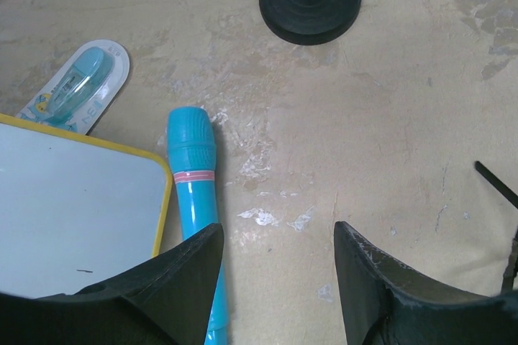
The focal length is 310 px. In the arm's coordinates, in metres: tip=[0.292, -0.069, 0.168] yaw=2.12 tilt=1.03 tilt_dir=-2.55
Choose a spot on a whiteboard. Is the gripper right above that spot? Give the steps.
Whiteboard: pixel (57, 201)
Spot straight below the gripper: (297, 232)
Offset right in the image: about -0.171 m
Offset up in the image: about 0.020 m
Image right, in the arm's axes = (cos(yaw), sin(yaw)) = (cos(2.12), sin(2.12)) = (-0.522, 0.853)
Image up, in the arm's axes = (-sin(yaw), cos(yaw)) = (-0.853, -0.522)
Move = offset right * image right + offset up * image up = -0.171 * (-0.522, 0.853) + 0.020 * (-0.853, -0.522) = (0.072, -0.156) m
New position = tip + move = (0.292, -0.069) + (0.072, -0.156) = (0.364, -0.225) m
Length of the move = sqrt(0.072^2 + (-0.156)^2) = 0.172 m
Lined up (within 0.02 m)? 0.172 >= 0.02, so no
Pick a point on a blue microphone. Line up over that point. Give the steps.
Blue microphone: pixel (194, 180)
Spot straight below the gripper: (297, 232)
Offset right in the image: about -0.090 m
Offset up in the image: about 0.045 m
Image right, in the arm's axes = (cos(yaw), sin(yaw)) = (cos(2.12), sin(2.12)) = (-0.522, 0.853)
Image up, in the arm's axes = (-sin(yaw), cos(yaw)) = (-0.853, -0.522)
Move = offset right * image right + offset up * image up = -0.090 * (-0.522, 0.853) + 0.045 * (-0.853, -0.522) = (0.009, -0.100) m
New position = tip + move = (0.292, -0.069) + (0.009, -0.100) = (0.301, -0.169) m
Length of the move = sqrt(0.009^2 + (-0.100)^2) = 0.100 m
Already lined up (within 0.02 m)? 0.100 >= 0.02, so no
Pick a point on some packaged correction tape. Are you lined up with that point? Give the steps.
Packaged correction tape: pixel (79, 83)
Spot straight below the gripper: (297, 232)
Offset right in the image: about -0.227 m
Offset up in the image: about 0.152 m
Image right, in the arm's axes = (cos(yaw), sin(yaw)) = (cos(2.12), sin(2.12)) = (-0.522, 0.853)
Image up, in the arm's axes = (-sin(yaw), cos(yaw)) = (-0.853, -0.522)
Move = offset right * image right + offset up * image up = -0.227 * (-0.522, 0.853) + 0.152 * (-0.853, -0.522) = (-0.011, -0.273) m
New position = tip + move = (0.292, -0.069) + (-0.011, -0.273) = (0.281, -0.342) m
Length of the move = sqrt((-0.011)^2 + (-0.273)^2) = 0.273 m
Lined up (within 0.02 m)? 0.273 >= 0.02, so no
